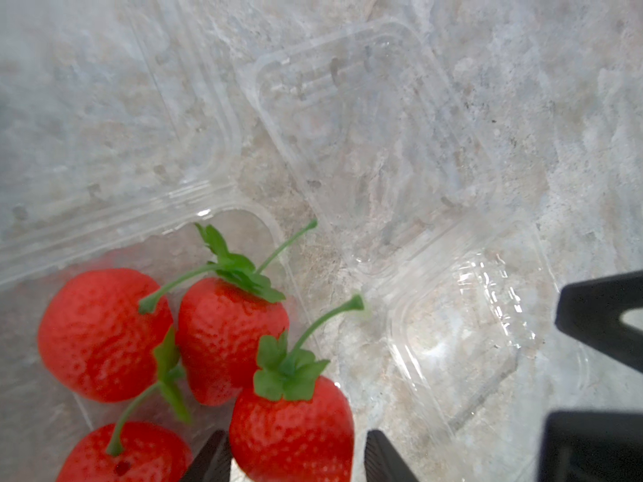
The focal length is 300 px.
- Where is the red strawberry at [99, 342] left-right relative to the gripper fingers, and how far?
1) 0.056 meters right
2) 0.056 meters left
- 2
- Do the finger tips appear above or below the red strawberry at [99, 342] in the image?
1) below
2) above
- 1
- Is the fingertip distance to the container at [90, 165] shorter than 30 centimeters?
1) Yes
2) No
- 1
